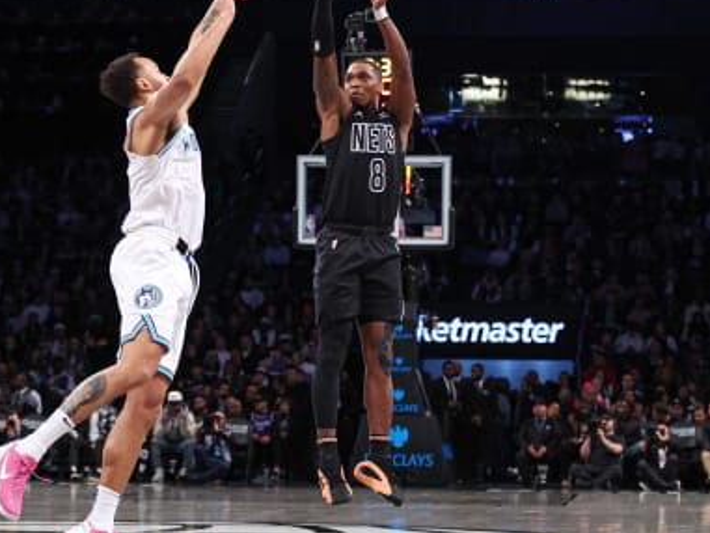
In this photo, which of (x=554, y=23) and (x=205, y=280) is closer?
(x=205, y=280)

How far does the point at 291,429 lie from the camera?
2134 centimetres

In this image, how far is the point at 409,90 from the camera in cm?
866

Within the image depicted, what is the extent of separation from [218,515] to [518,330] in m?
10.5

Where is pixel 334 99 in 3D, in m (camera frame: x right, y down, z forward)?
(-0.10, -0.77, 8.59)

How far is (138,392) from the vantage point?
295 inches

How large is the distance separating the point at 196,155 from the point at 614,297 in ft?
59.5

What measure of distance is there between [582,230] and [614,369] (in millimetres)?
4789

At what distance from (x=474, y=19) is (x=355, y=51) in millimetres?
24387

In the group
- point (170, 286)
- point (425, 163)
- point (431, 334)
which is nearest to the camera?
point (170, 286)

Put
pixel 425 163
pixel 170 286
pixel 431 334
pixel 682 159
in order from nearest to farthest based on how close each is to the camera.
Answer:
pixel 170 286
pixel 425 163
pixel 431 334
pixel 682 159

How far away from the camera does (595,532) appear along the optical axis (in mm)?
12226

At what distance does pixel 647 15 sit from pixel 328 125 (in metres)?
26.1

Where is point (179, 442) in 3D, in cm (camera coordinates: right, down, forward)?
(-202, 203, 2138)

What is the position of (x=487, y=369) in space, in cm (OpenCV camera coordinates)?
(175, 137, 2457)

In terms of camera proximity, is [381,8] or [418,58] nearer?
[381,8]

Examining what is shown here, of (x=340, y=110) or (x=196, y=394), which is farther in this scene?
(x=196, y=394)

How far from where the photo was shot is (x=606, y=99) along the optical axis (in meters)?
34.7

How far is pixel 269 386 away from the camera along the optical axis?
22458 millimetres

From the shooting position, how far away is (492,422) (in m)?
21.7

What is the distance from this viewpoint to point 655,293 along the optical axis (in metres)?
25.8

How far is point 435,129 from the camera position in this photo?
109 feet

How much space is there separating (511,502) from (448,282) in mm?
10139
